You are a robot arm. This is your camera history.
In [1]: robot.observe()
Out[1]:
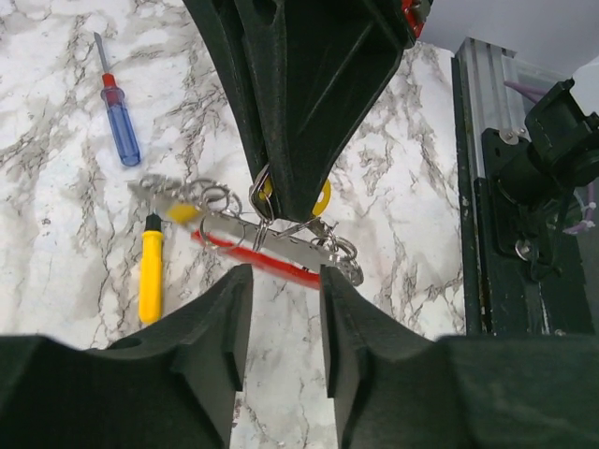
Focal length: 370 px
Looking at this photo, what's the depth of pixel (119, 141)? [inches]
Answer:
14.5 in.
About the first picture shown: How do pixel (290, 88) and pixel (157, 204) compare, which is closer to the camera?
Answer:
Pixel (290, 88).
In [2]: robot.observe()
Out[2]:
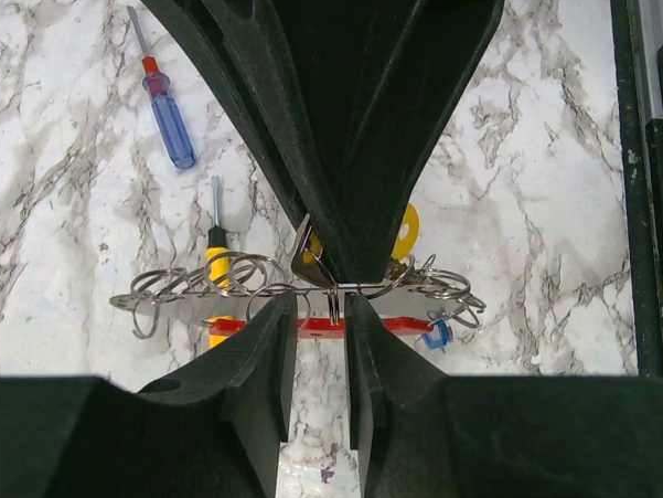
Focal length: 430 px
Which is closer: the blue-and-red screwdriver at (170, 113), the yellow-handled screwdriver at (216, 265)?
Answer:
The yellow-handled screwdriver.
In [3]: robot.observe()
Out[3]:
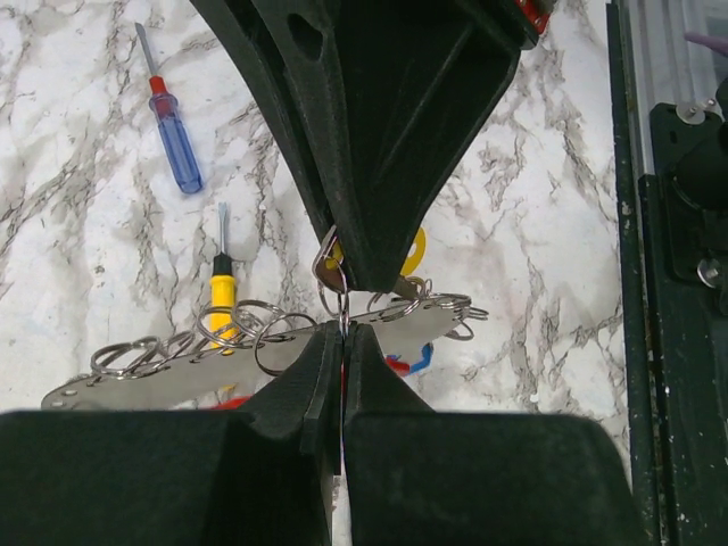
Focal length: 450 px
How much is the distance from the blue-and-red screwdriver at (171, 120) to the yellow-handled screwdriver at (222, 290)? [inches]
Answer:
6.5 in.
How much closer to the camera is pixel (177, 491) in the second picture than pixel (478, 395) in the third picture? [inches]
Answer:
10.8 in.
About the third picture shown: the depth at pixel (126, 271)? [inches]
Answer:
13.4 in.
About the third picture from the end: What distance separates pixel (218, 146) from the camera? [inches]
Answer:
16.2 in.
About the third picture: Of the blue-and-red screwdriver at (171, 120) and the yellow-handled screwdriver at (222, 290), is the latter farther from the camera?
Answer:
No.
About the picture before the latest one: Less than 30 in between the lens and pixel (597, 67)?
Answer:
Yes.
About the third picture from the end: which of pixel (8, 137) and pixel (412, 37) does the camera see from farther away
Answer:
Pixel (8, 137).
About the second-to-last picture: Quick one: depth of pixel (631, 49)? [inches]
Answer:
16.2 in.
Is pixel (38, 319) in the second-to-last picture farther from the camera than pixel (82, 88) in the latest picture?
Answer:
No.
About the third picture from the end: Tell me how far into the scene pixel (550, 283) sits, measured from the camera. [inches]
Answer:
16.3 in.
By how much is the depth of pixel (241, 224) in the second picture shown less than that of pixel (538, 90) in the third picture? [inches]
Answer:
4.0 in.
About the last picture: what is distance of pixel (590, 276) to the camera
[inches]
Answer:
14.8 in.
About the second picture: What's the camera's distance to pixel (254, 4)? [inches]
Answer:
2.8 in.
